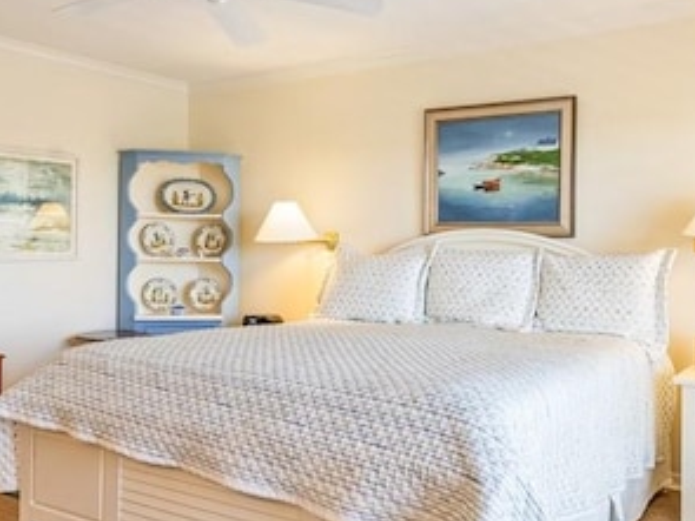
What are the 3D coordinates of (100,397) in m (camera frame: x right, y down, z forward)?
(-0.92, 0.51, 2.84)

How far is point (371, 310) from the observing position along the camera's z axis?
412 centimetres

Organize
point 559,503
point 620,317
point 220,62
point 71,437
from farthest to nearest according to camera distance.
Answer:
point 220,62 → point 620,317 → point 71,437 → point 559,503

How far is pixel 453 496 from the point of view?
200 cm

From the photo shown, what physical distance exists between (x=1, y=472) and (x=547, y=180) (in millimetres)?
3073

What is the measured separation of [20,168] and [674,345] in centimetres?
400

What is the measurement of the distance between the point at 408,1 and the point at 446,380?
2254 millimetres

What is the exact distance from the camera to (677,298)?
383cm

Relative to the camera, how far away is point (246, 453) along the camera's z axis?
243cm

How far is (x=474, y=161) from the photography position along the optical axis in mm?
4451

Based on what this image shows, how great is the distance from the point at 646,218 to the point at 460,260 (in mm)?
1004

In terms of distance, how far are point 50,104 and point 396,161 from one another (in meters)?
2.30

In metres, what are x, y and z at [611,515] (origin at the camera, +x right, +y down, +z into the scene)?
(1.03, 0.99, 2.91)

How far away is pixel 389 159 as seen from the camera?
15.9ft

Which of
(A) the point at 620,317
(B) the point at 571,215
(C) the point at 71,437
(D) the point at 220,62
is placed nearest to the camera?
(C) the point at 71,437

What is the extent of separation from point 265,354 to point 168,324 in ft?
8.69

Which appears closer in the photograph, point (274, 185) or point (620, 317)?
point (620, 317)

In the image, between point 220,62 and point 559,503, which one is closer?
point 559,503

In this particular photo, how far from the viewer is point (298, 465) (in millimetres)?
2309

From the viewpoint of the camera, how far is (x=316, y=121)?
5198mm

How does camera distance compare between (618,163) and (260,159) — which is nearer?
(618,163)

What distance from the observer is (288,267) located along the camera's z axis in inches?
211

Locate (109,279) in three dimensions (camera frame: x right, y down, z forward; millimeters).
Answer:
(-1674, 128, 5355)
